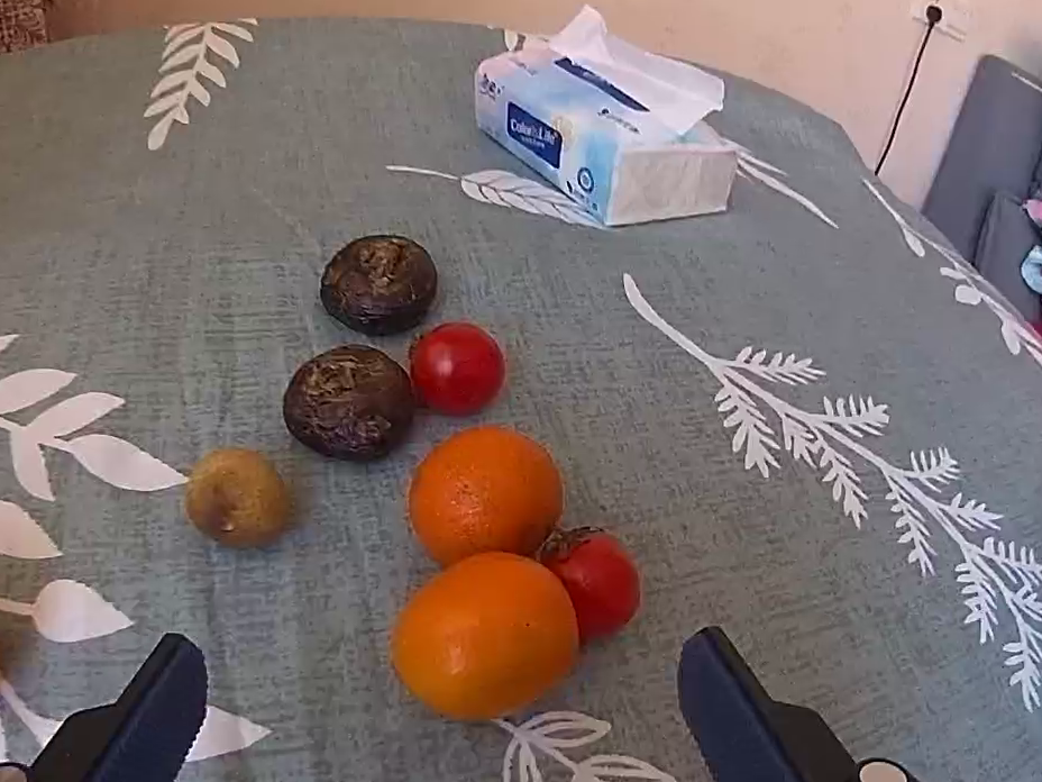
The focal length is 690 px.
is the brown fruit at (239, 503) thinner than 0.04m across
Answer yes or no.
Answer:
yes
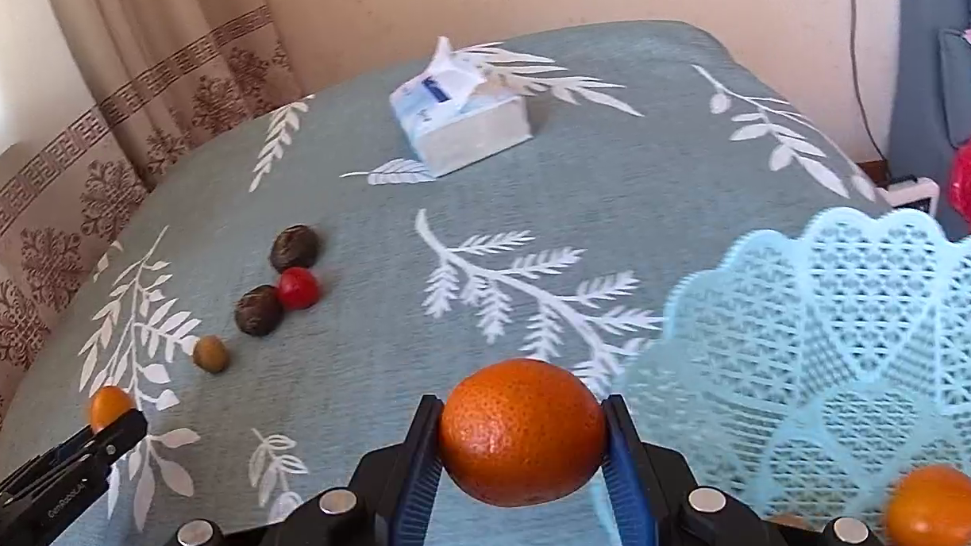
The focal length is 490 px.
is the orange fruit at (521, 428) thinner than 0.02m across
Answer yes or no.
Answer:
no
